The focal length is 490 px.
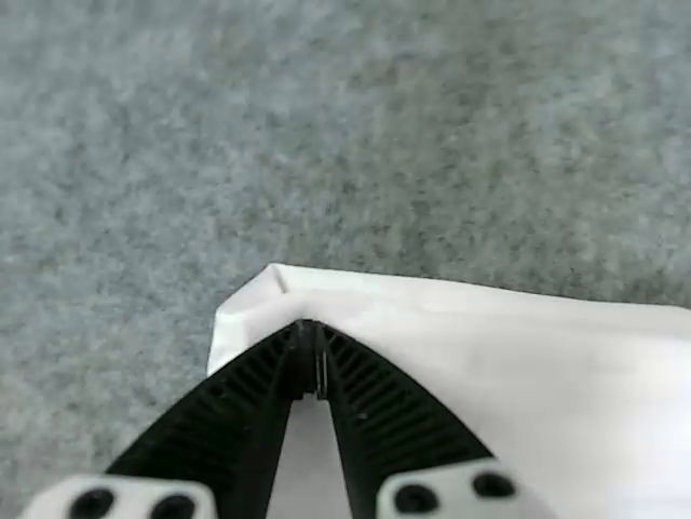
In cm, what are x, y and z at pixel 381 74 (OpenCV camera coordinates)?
(1.3, -4.6, 12.8)

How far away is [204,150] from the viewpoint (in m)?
0.122

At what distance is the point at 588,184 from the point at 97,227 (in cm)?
12.9

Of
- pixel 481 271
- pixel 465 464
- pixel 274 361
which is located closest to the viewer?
pixel 465 464

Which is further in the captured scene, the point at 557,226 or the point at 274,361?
the point at 557,226

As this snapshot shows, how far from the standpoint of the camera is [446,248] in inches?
5.17

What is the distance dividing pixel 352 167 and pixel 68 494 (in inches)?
3.58

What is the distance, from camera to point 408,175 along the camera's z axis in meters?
0.129

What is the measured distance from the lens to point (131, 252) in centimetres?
12.1

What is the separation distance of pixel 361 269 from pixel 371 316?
0.013 metres

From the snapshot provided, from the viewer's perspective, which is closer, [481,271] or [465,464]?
[465,464]

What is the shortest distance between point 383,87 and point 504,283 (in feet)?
0.202

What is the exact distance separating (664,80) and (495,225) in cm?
6.4

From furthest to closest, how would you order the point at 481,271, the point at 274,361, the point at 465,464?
the point at 481,271 → the point at 274,361 → the point at 465,464

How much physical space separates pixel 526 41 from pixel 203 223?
0.098 metres

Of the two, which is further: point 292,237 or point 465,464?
point 292,237

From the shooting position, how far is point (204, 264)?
12.3 centimetres

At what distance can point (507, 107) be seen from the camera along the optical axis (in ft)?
0.434

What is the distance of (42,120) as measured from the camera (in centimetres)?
11.9

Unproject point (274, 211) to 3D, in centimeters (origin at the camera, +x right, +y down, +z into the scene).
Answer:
(-1.5, -1.1, 12.5)

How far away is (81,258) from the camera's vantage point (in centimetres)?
12.0

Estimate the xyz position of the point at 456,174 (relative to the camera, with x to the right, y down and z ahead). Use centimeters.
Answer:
(3.3, -2.1, 13.1)

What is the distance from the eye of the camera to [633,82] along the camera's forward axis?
0.448ft
